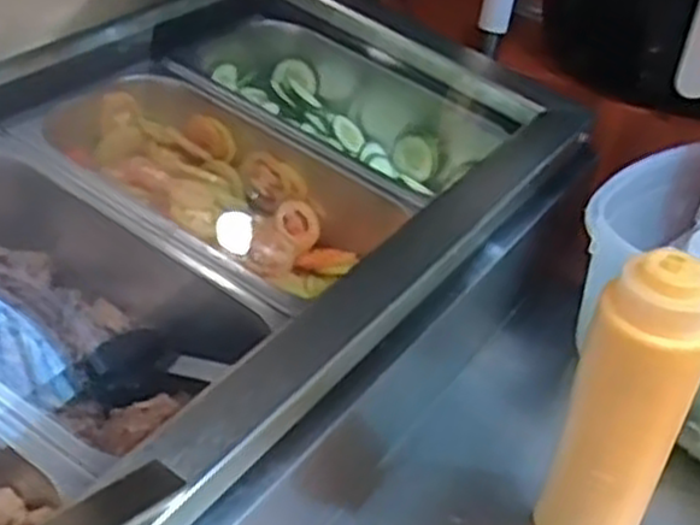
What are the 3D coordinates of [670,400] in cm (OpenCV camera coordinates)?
(18.6, 8.0, 52.5)

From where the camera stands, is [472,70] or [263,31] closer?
[472,70]

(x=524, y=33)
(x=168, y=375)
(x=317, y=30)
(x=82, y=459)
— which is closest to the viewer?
(x=82, y=459)

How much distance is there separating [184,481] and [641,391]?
27.0cm

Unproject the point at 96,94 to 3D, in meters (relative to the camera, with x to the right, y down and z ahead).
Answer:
(-0.216, -0.144, 0.784)

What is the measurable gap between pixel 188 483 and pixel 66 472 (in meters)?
0.08

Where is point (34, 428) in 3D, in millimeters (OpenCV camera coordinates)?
(-173, 91, 500)

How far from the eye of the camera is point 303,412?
506 millimetres

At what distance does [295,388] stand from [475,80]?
1.462 ft

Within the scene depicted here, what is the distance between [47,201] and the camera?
0.68 m

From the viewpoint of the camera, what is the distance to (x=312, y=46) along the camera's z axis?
92.5 centimetres

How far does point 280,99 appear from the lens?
0.90 meters

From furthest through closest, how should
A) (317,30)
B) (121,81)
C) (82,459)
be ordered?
1. (317,30)
2. (121,81)
3. (82,459)

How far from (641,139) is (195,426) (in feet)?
2.13

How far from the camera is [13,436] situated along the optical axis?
19.42 inches

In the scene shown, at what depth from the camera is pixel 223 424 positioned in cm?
47.6

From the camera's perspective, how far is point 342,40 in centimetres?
90.7

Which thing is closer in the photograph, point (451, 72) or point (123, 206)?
point (123, 206)

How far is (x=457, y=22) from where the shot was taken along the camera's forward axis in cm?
98.4

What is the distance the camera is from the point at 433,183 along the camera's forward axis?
0.97 meters

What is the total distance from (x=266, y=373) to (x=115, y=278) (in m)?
0.22

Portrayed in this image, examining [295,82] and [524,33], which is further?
[524,33]

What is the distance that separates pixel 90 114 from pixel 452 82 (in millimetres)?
334
